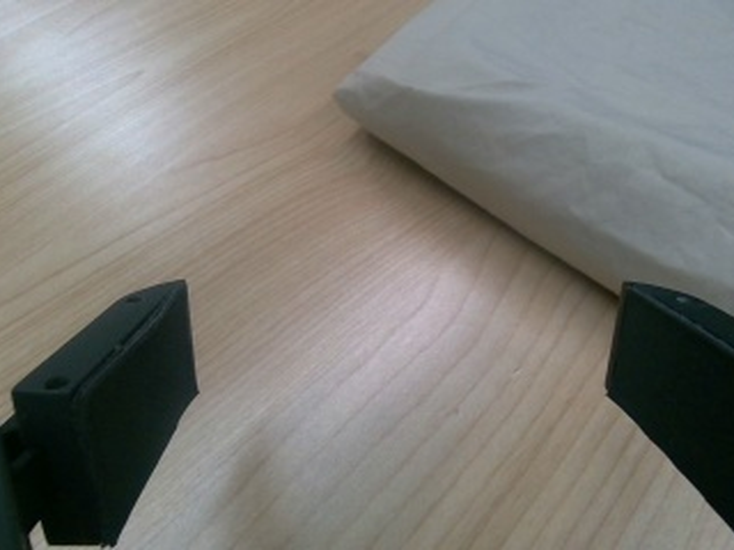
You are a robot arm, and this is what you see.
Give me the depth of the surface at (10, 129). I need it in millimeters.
183

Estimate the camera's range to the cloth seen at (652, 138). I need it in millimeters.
129

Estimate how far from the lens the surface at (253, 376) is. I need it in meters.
0.135

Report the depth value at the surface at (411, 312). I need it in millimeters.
145

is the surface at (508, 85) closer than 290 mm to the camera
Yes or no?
Yes

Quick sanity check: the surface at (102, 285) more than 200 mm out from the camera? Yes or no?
No

